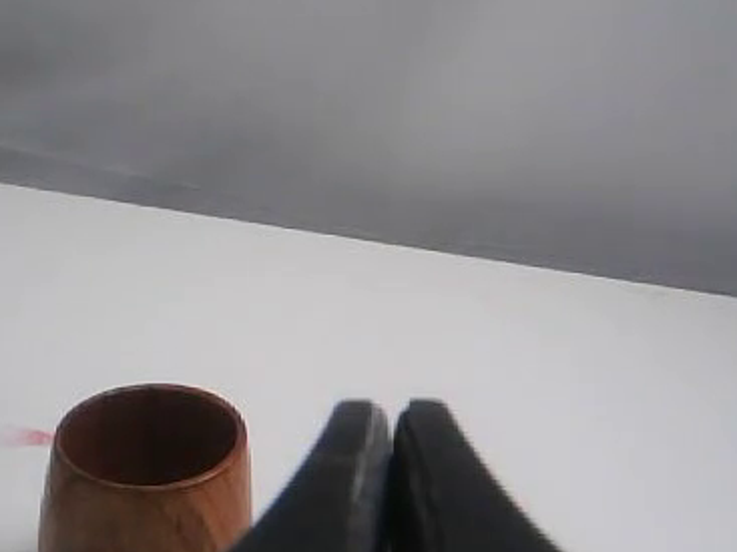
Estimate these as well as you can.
Comparing the spot at (161, 534) with the spot at (284, 424), the object at greater depth is the spot at (284, 424).
The distance of the spot at (695, 370) from the spot at (161, 534) is about 15.2 inches.
Given the spot at (695, 370) and the spot at (322, 480), the farther one from the lens is the spot at (695, 370).
The nearer to the camera, of the spot at (223, 29) and the spot at (394, 400), is the spot at (394, 400).
